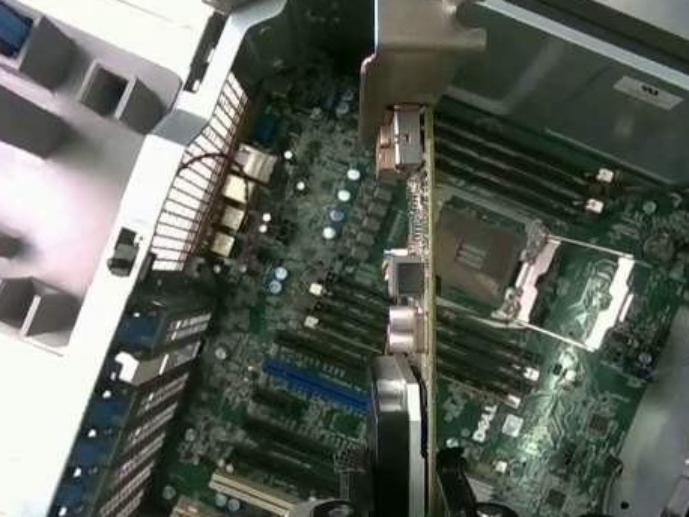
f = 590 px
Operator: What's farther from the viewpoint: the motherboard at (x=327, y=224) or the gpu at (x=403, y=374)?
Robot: the motherboard
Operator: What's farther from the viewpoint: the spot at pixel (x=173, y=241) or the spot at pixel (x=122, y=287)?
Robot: the spot at pixel (x=173, y=241)
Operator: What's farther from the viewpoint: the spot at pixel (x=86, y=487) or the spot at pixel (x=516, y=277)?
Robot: the spot at pixel (x=516, y=277)
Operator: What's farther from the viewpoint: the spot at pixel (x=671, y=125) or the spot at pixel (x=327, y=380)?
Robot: the spot at pixel (x=327, y=380)
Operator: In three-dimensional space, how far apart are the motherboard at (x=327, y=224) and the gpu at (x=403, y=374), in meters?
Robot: about 0.254 meters
